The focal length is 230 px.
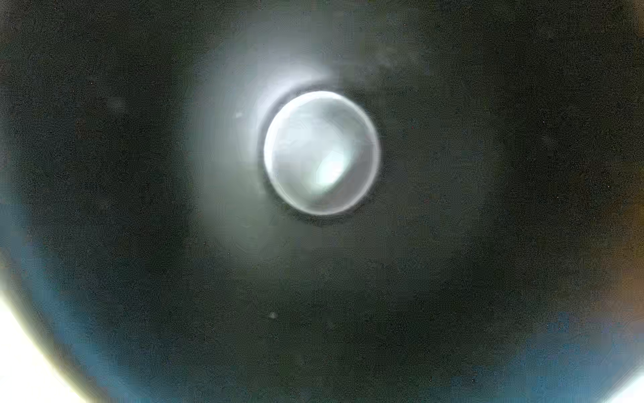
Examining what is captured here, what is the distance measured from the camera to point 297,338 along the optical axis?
94 millimetres

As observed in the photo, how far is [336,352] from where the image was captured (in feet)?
0.290

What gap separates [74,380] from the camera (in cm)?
3.3

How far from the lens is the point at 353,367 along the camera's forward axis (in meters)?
0.065

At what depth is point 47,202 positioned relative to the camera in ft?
0.144

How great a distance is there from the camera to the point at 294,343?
9.1 cm

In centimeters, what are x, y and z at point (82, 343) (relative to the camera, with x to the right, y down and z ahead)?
(-4.4, 2.6, 4.2)

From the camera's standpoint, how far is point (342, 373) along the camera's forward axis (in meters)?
0.064

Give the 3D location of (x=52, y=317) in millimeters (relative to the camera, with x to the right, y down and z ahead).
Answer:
(-45, 19, 39)

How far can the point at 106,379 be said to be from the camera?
0.041m

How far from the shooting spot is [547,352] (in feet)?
0.161
